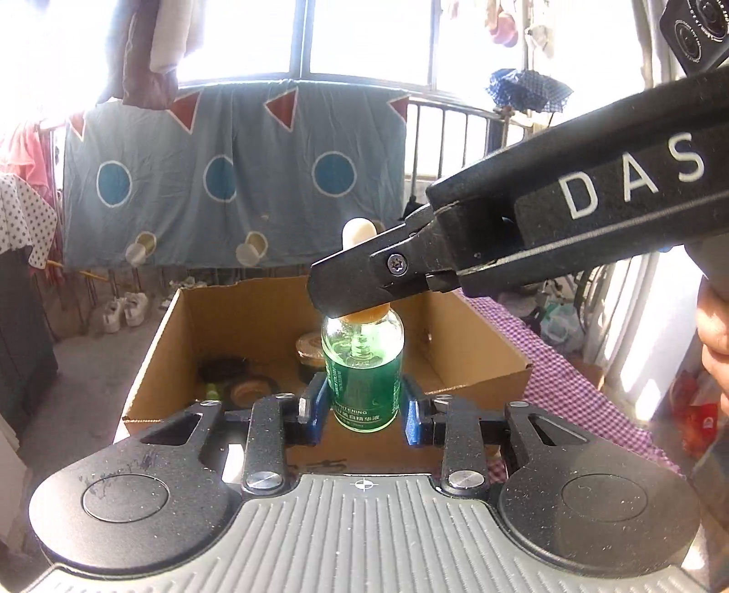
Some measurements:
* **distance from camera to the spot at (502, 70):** 1.15 m.
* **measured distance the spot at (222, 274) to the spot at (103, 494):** 1.59 m.
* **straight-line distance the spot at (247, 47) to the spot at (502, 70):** 1.19 m.
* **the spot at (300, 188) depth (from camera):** 1.42 m.
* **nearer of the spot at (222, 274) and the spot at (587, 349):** The spot at (587, 349).
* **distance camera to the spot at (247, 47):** 1.25 m.
